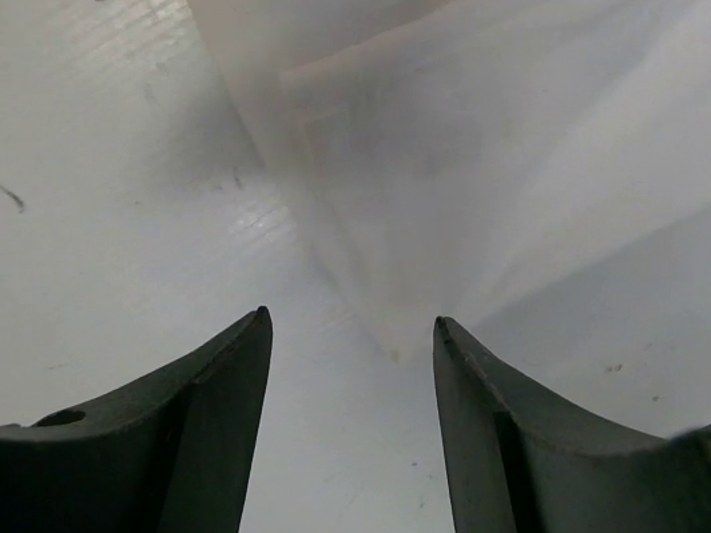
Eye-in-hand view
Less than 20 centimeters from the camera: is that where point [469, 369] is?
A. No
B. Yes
B
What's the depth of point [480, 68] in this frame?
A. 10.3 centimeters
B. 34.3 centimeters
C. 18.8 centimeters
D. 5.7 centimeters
C
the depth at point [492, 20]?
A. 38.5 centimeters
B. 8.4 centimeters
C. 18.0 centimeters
C
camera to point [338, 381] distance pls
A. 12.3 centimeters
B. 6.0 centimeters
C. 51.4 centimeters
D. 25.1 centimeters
D
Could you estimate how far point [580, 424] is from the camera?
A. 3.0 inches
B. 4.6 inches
A
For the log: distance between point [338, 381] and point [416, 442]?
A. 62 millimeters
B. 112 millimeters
A
